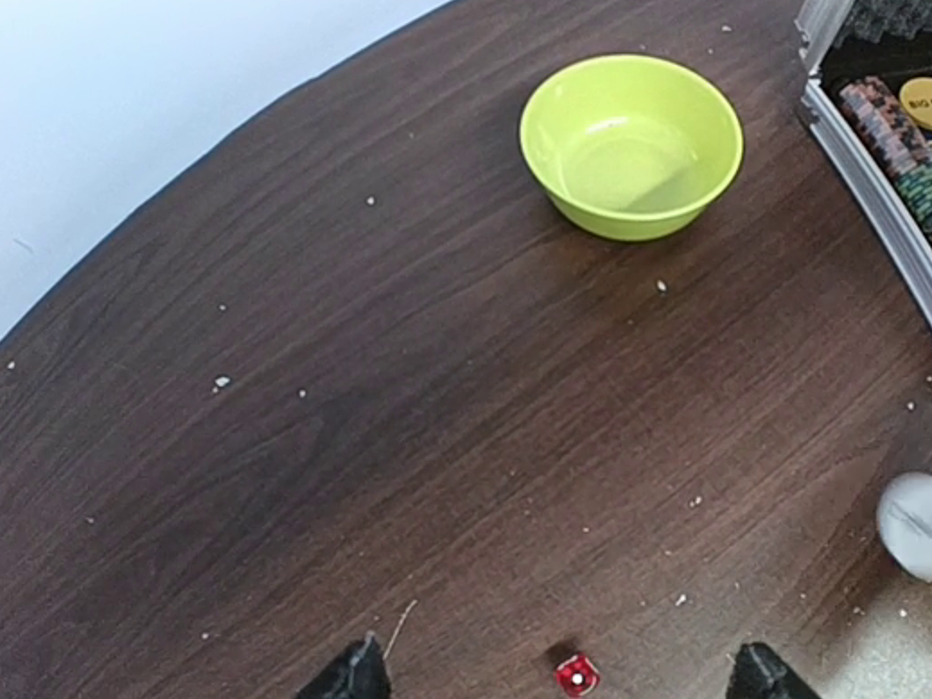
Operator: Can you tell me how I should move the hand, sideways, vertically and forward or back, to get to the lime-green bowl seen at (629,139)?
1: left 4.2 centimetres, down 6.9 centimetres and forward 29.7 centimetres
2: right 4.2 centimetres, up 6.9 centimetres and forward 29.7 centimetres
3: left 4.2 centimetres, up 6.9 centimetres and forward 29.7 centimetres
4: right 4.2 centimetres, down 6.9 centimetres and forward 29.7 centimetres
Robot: 2
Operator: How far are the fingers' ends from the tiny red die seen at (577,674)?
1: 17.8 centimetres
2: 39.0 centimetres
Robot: 1
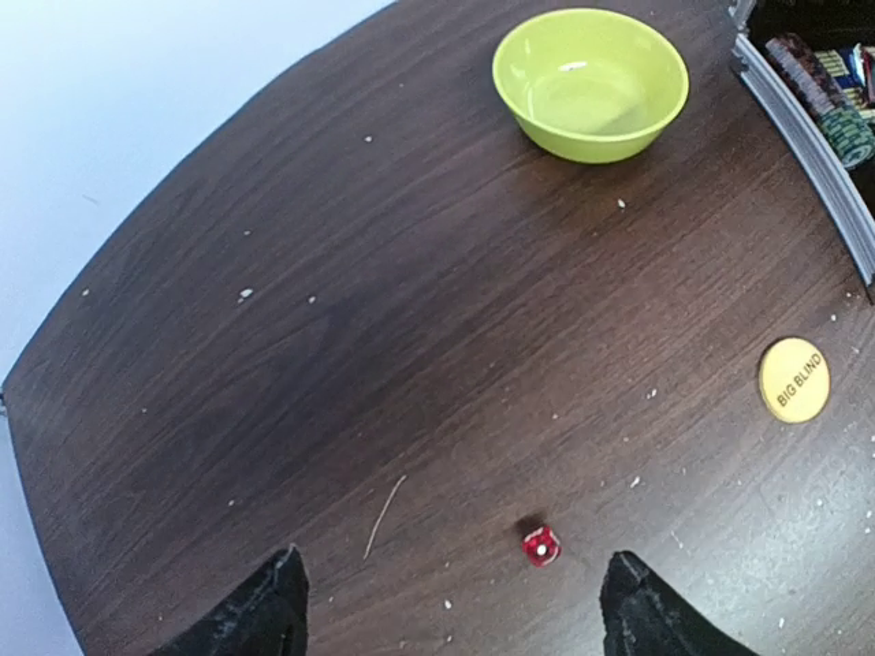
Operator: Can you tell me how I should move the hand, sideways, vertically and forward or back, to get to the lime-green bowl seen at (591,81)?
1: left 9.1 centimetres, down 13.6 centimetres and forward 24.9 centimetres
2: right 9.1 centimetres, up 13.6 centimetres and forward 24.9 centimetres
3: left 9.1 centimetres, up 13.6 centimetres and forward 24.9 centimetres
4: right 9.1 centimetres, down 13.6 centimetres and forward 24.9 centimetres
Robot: 2
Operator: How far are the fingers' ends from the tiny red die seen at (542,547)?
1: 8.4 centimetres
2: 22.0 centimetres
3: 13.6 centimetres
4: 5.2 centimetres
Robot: 3
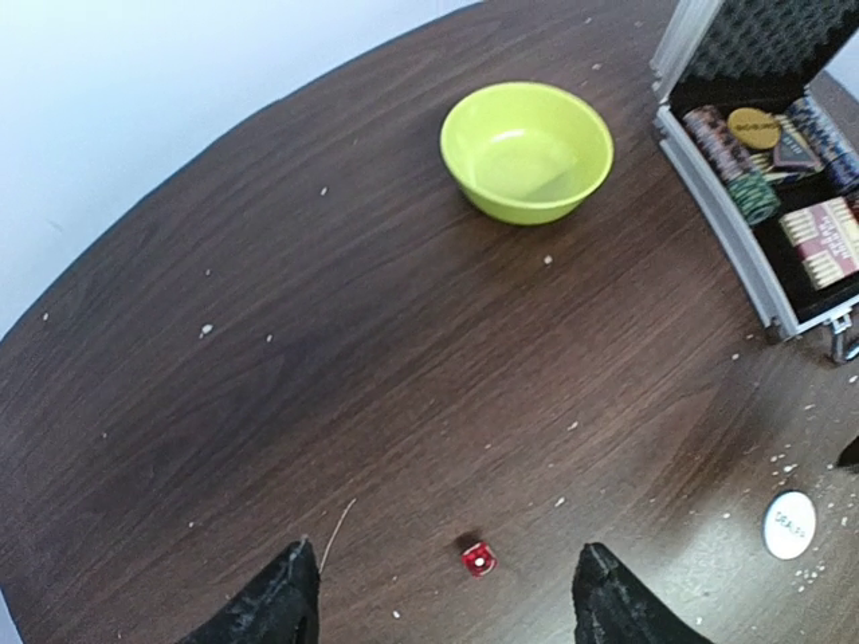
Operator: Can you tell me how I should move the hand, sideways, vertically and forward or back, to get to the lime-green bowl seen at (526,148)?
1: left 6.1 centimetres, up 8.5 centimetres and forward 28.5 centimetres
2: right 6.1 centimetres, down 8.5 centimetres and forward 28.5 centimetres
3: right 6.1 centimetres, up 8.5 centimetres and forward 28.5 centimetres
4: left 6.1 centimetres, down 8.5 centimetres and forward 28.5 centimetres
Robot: 3
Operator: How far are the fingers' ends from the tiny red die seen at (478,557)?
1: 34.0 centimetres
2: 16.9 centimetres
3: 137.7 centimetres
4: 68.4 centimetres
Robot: 2
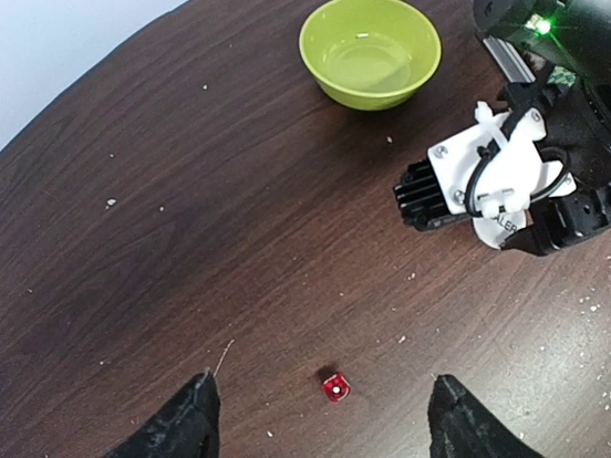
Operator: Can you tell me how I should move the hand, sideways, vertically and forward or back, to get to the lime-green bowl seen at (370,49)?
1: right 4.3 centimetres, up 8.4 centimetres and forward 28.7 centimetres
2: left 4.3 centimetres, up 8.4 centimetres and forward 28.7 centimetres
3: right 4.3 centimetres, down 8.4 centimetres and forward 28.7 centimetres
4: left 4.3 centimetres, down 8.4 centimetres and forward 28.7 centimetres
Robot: 1
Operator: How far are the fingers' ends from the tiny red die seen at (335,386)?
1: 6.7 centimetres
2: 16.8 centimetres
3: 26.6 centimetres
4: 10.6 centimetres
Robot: 2
